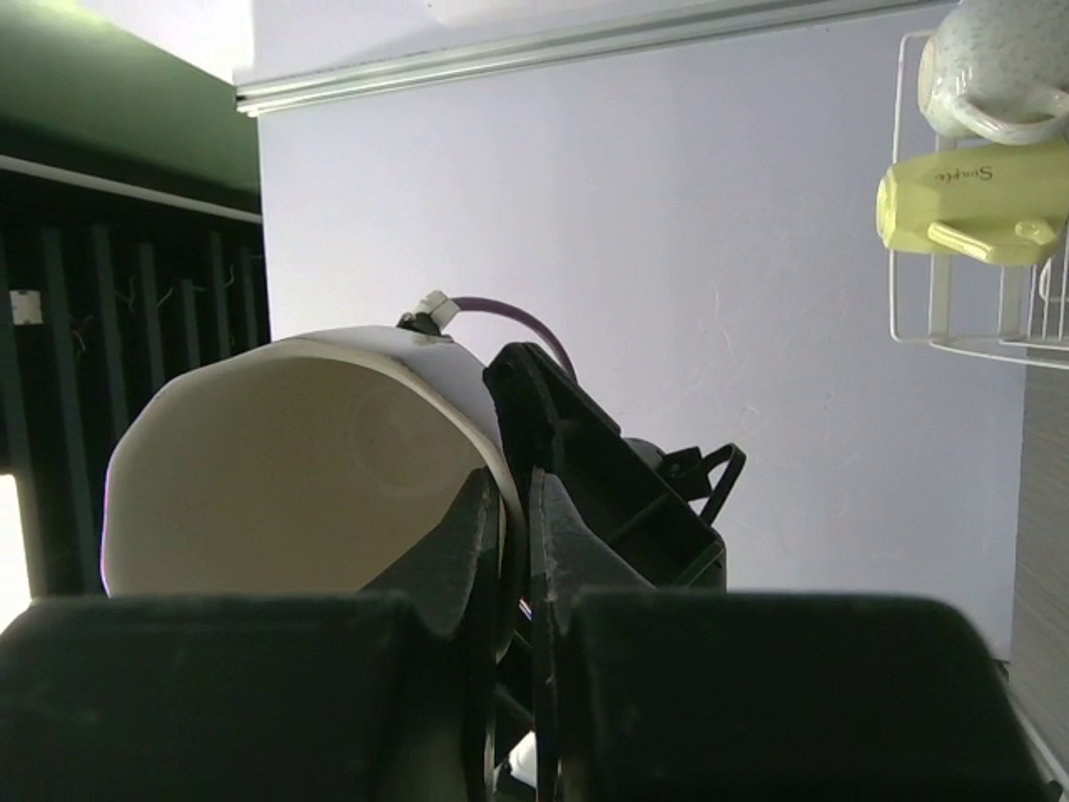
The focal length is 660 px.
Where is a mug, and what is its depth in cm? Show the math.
Position in the image: (989, 204)
Edges: (972, 147), (972, 258)
Span in the image = 258 - 147 = 111 px
True span ≈ 8.2 cm
Depth = focal length · true span / span in the image = 660 · 8.2 / 111 = 48.8 cm
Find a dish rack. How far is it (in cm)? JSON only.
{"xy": [1023, 326], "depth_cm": 56.0}
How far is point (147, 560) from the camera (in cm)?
13.4
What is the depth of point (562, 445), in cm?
20.9
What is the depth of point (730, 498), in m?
0.800
